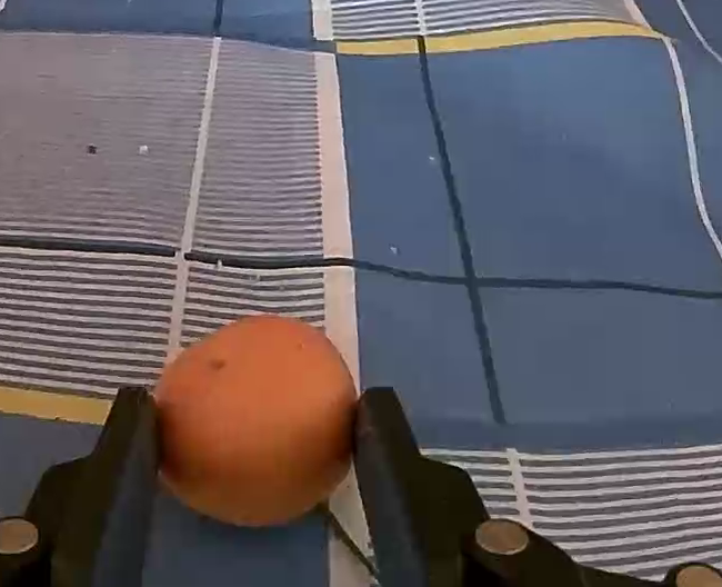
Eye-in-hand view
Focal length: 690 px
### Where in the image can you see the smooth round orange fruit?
(x=257, y=419)

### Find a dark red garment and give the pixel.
No dark red garment in view, so I can't say.

